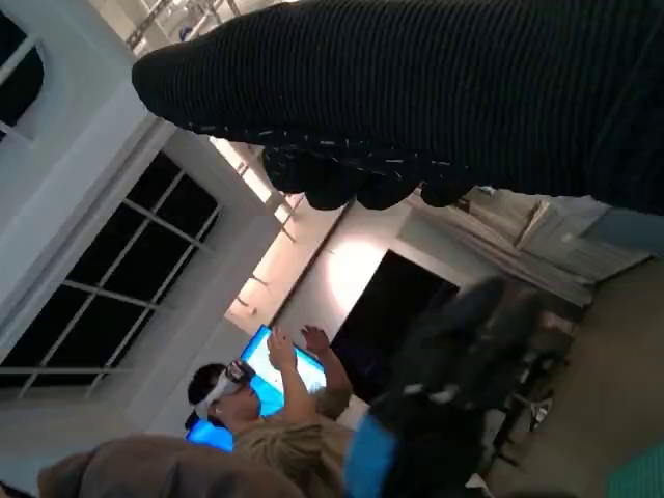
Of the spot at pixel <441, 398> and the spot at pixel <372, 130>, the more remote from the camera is the spot at pixel <441, 398>.
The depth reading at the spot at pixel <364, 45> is 67 millimetres.
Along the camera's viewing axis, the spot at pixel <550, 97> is 59 millimetres out.
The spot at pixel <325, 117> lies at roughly 72 millimetres from the camera.
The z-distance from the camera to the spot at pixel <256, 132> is 80 millimetres.
